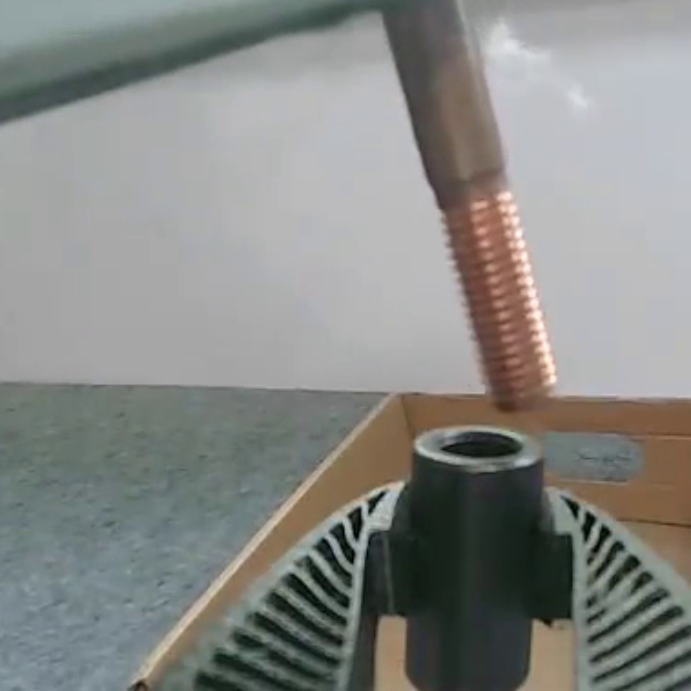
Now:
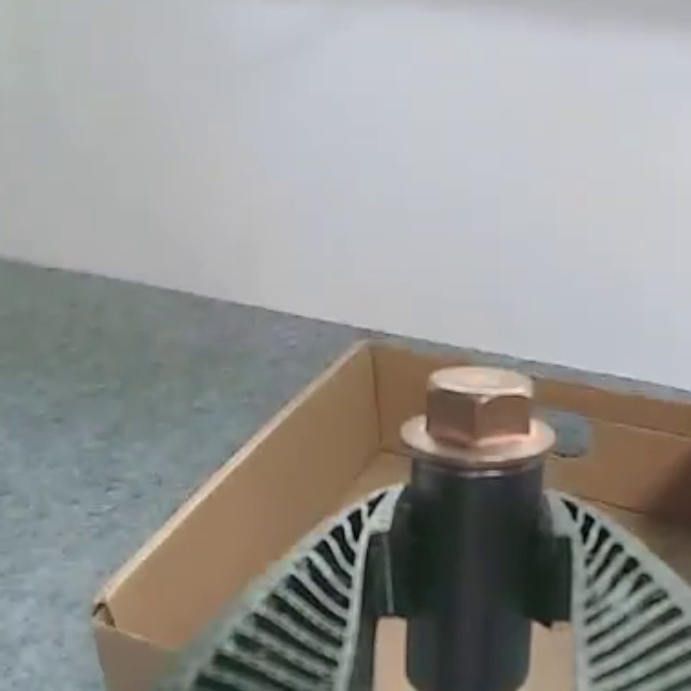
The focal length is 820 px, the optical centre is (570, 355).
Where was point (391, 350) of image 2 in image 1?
[423, 396]
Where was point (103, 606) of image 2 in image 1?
[141, 684]
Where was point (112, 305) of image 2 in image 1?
[157, 410]
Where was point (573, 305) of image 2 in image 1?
[606, 333]
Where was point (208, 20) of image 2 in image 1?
[211, 118]
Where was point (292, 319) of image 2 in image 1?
[331, 396]
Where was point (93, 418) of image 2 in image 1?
[143, 517]
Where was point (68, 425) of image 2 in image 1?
[119, 528]
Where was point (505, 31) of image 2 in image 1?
[493, 71]
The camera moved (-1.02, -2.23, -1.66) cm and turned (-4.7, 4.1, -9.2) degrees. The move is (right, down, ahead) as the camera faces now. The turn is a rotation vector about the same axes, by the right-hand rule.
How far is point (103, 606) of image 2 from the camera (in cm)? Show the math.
In image 1: (141, 684)
Lens distortion: small
With the camera's turn undone = (141, 684) rotated by (4.7, -4.1, 9.2) degrees = (33, 543)
Parallax in x = 33 - 103 = -70 px
Pixels from centre = 33 - 570 = -537 px
Depth = (focal length * move right - pixels from centre * move ahead) / parallax = (820 * (-1.02) - (-537) * (-1.66)) / (-70) = (-836.4 - 891.42) / (-70) = -1727.82 / (-70) = 24.7 cm
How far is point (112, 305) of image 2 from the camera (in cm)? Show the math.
In image 1: (157, 410)
Lens distortion: small
With the camera's turn undone = (157, 410) rotated by (4.7, -4.1, 9.2) degrees = (82, 269)
Parallax in y = 269 - 305 = -36 px
Pixels from centre = 269 - 355 = -86 px
Depth = (focal length * move down - pixels from centre * move ahead) / parallax = (820 * (-2.23) - (-86) * (-1.66)) / (-36) = (-1828.6 - 142.76) / (-36) = -1971.36 / (-36) = 54.8 cm
